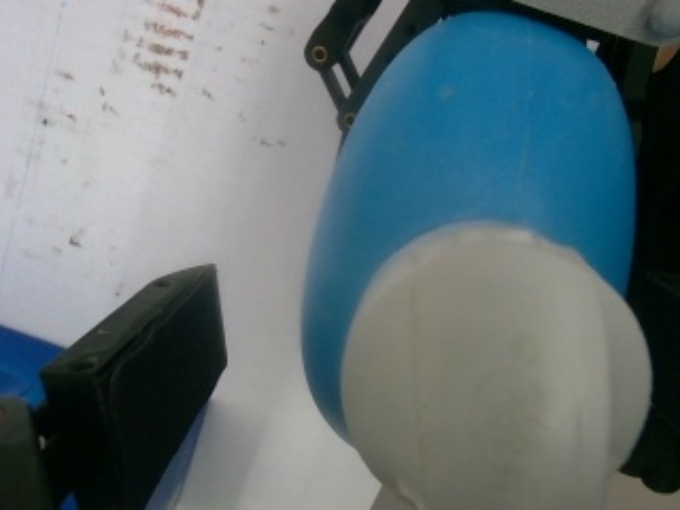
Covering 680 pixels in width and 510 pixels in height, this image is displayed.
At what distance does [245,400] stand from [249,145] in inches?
7.00

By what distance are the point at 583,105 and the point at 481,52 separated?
0.022 meters

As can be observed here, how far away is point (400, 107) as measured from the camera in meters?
0.089

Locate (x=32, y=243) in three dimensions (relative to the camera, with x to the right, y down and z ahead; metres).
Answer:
(-0.202, -0.008, 0.320)

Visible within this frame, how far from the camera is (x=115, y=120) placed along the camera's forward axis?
29.8 centimetres

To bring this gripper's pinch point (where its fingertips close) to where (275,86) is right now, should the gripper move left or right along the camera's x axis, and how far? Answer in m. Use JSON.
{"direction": "left", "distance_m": 0.058}

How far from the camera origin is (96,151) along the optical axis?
0.996 feet

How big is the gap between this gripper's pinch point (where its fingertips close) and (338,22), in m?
0.086

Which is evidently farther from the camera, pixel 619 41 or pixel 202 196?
pixel 202 196

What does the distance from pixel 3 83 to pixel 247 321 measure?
209mm

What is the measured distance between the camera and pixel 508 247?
0.067m

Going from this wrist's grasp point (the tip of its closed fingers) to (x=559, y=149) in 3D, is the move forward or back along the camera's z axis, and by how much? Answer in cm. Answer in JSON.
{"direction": "back", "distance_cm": 3.2}

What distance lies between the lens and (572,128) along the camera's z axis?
0.082 m

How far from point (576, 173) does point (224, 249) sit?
260mm

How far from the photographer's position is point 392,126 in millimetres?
89

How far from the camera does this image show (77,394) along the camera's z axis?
64mm

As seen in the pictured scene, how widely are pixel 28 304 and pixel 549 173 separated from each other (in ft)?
1.169

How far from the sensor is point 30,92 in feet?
0.980

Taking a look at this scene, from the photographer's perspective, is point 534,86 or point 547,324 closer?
point 547,324

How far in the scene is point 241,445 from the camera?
34.4 cm

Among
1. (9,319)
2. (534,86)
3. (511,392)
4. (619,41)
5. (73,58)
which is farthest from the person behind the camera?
(9,319)

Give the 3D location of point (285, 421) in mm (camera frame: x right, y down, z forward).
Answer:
(-38, 121, 338)

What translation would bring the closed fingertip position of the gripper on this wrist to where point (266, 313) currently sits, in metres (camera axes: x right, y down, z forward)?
(-0.068, 0.032, 0.207)

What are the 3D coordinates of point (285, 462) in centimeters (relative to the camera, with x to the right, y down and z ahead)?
(-3.9, 15.4, 34.5)

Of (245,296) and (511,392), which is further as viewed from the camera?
(245,296)

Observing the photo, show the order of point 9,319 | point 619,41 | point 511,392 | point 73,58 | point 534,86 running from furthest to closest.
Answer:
point 9,319 > point 73,58 > point 619,41 > point 534,86 > point 511,392

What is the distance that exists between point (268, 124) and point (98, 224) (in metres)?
0.131
